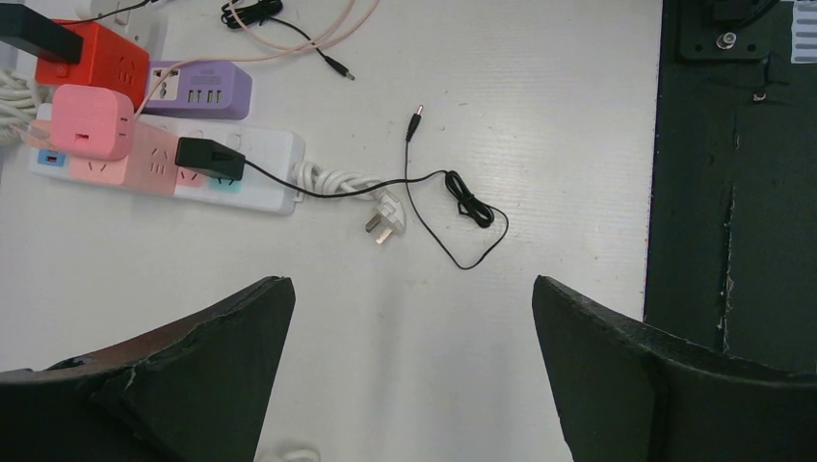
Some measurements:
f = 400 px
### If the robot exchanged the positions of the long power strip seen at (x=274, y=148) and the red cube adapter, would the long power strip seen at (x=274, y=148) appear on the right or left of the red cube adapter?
left

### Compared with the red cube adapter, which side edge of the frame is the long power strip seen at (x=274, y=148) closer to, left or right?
right

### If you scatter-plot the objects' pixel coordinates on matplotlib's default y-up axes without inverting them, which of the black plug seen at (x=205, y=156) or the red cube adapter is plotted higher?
the black plug

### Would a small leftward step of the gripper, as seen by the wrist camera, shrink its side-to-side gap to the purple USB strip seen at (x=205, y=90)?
yes

